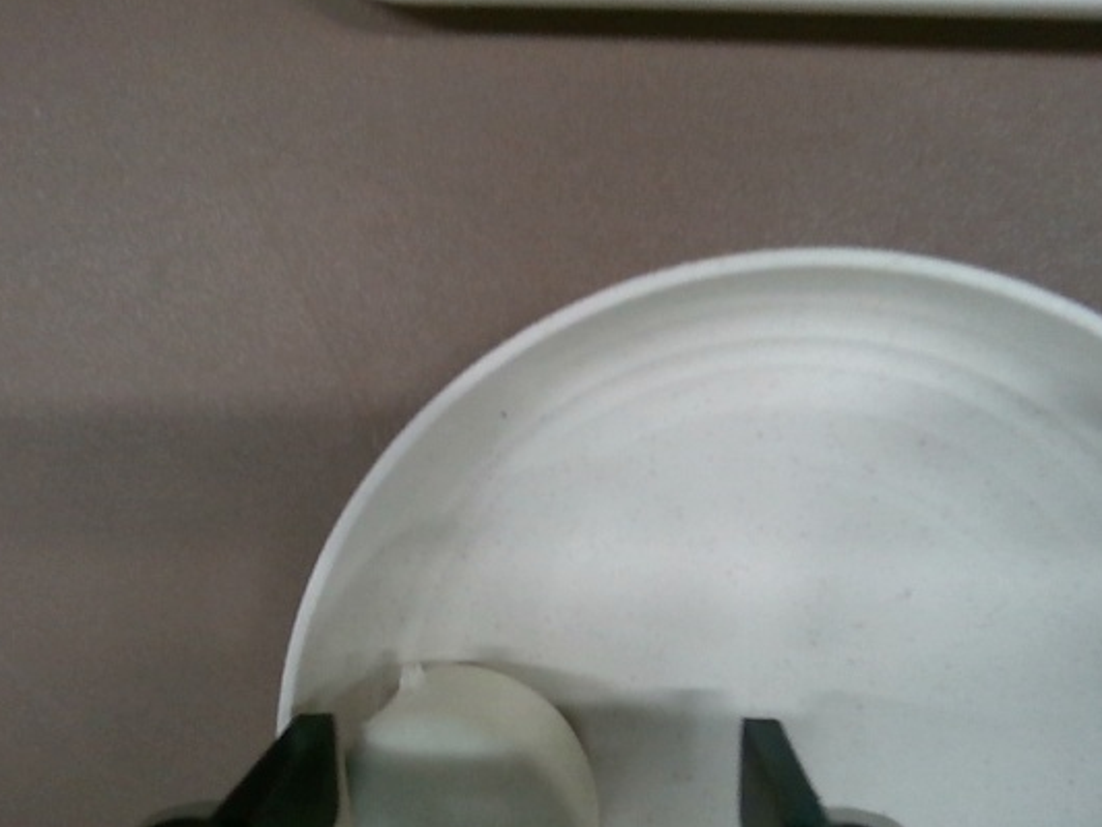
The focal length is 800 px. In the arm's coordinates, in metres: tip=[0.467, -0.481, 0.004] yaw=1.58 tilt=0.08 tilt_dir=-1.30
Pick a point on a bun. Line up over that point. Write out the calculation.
Bun: pixel (468, 815)
Going straight down, the gripper lands at: (537, 774)
Gap right in the image ~ -0.009 m
Gap up in the image ~ 0.004 m
Image right, in the arm's axes = (cos(yaw), sin(yaw)) = (cos(1.58), sin(1.58)) = (-0.009, 1.000)
Image up, in the arm's axes = (-sin(yaw), cos(yaw)) = (-1.000, -0.009)
Move = gap right * image right + gap up * image up = -0.009 * (-0.009, 1.000) + 0.004 * (-1.000, -0.009) = (-0.004, -0.009) m
Goal = tip + move = (0.467, -0.481) + (-0.004, -0.009) = (0.463, -0.490) m
Length of the move = sqrt((-0.004)**2 + (-0.009)**2) = 0.010 m
Already lined up (within 0.02 m)? 0.010 < 0.02, so yes
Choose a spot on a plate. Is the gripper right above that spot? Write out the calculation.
Plate: pixel (850, 503)
Going straight down, the gripper lands at: (537, 774)
Gap right in the image ~ 0.063 m
Gap up in the image ~ 0.055 m
Image right, in the arm's axes = (cos(yaw), sin(yaw)) = (cos(1.58), sin(1.58)) = (-0.009, 1.000)
Image up, in the arm's axes = (-sin(yaw), cos(yaw)) = (-1.000, -0.009)
Move = gap right * image right + gap up * image up = 0.063 * (-0.009, 1.000) + 0.055 * (-1.000, -0.009) = (-0.056, 0.063) m
Goal = tip + move = (0.467, -0.481) + (-0.056, 0.063) = (0.411, -0.418) m
Length of the move = sqrt((-0.056)**2 + 0.063**2) = 0.084 m
Lined up (within 0.02 m)? 0.084 >= 0.02, so no
